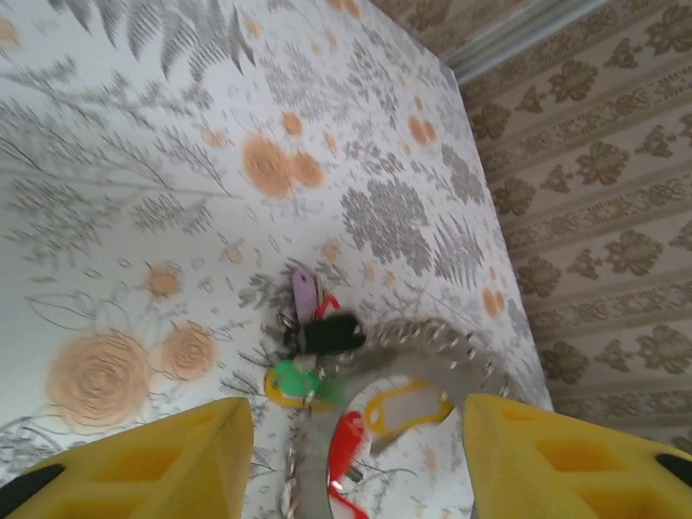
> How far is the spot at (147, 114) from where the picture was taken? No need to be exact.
approx. 235 mm
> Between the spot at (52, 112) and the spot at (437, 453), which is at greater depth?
the spot at (437, 453)
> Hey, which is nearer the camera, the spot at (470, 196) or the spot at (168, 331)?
the spot at (168, 331)
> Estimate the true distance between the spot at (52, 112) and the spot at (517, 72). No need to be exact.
approx. 716 mm
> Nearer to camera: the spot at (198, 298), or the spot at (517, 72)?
the spot at (198, 298)
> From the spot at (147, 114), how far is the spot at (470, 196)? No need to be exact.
approx. 474 mm
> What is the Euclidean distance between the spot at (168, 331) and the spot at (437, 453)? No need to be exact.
approx. 259 mm
